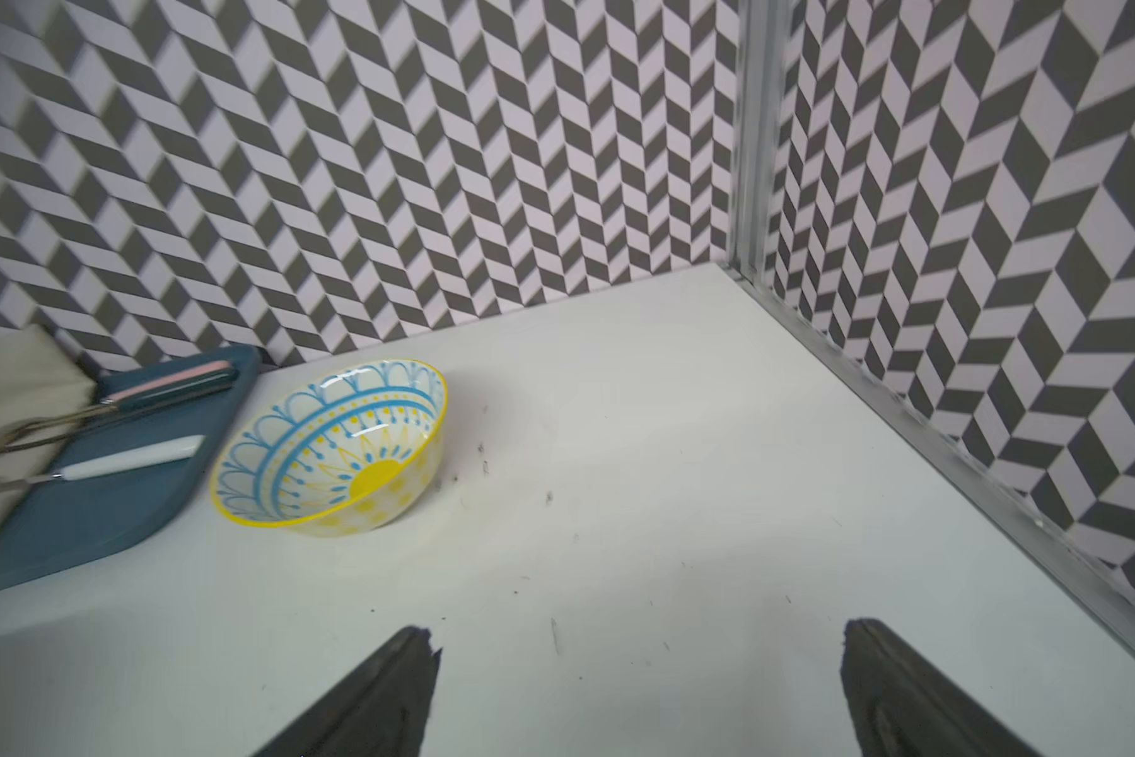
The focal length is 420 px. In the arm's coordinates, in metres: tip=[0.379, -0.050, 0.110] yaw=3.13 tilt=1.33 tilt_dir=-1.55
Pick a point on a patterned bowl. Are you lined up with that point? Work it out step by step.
Patterned bowl: at (333, 445)
Where the gripper would land if lowered straight down: (635, 755)
Offset right in the picture ≈ -0.192 m
Offset up in the picture ≈ 0.154 m
Picture right, in the arm's axes = (cos(yaw), sin(yaw)) = (cos(3.13), sin(3.13)) = (-1.000, 0.012)
Picture up, in the arm's axes = (-sin(yaw), cos(yaw)) = (-0.012, -1.000)
Move = offset right × picture right + offset up × picture up = -0.192 × (-1.000, 0.012) + 0.154 × (-0.012, -1.000) = (0.190, -0.156) m
New position = tip + move = (0.379, -0.050) + (0.190, -0.156) = (0.569, -0.206) m
Distance to move = √(0.190² + (-0.156)²) = 0.246 m
Lined up (within 0.02 m)? 0.246 ≥ 0.02, so no
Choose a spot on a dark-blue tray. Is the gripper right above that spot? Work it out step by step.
Dark-blue tray: at (105, 511)
Where the gripper would land if lowered straight down: (635, 755)
Offset right in the picture ≈ -0.340 m
Offset up in the picture ≈ 0.122 m
Picture right, in the arm's axes = (cos(yaw), sin(yaw)) = (cos(3.13), sin(3.13)) = (-1.000, 0.012)
Picture up, in the arm's axes = (-sin(yaw), cos(yaw)) = (-0.012, -1.000)
Move = offset right × picture right + offset up × picture up = -0.340 × (-1.000, 0.012) + 0.122 × (-0.012, -1.000) = (0.339, -0.126) m
New position = tip + move = (0.379, -0.050) + (0.339, -0.126) = (0.718, -0.176) m
Distance to move = √(0.339² + (-0.126)²) = 0.362 m
Lined up (within 0.02 m)? 0.362 ≥ 0.02, so no
